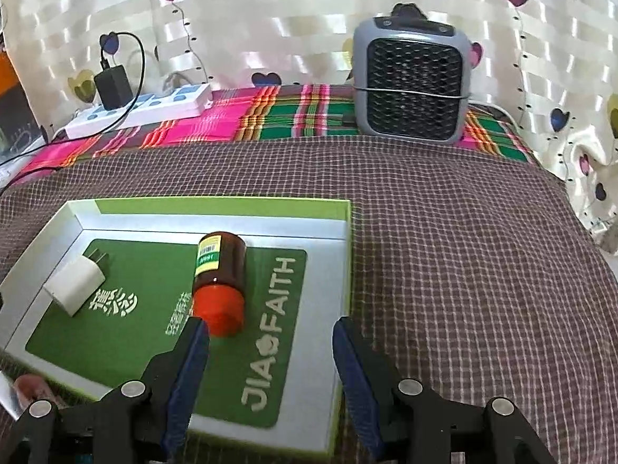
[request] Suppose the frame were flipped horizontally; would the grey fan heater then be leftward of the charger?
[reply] Yes
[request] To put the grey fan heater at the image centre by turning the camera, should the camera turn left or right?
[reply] Right
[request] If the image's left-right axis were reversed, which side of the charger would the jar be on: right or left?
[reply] Left
